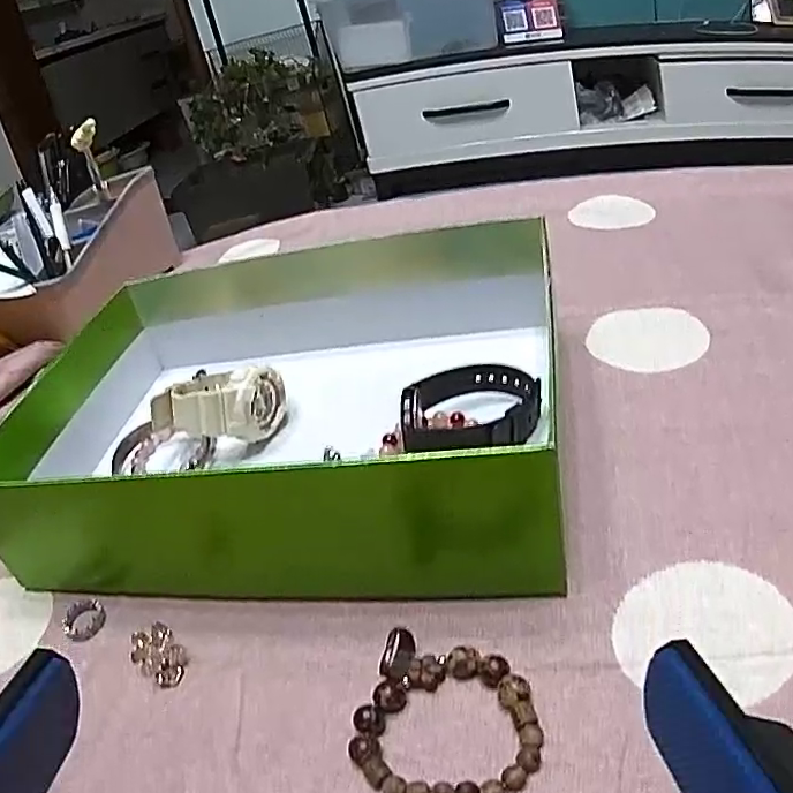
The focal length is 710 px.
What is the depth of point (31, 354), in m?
0.549
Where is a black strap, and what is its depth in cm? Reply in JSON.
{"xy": [526, 393], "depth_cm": 35.5}
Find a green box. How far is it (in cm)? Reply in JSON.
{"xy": [353, 319], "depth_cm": 43.4}
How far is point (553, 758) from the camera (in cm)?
21.2
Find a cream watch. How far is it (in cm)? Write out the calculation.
Pixel: (244, 403)
Edge pixels: (151, 405), (286, 405)
Span in the image = 286 - 151 = 135 px
Physical span ≈ 7.5 cm
Distance from the camera = focal length × physical span / span in the image = 710 × 7.5 / 135 = 39.4 cm
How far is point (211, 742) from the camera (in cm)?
24.9
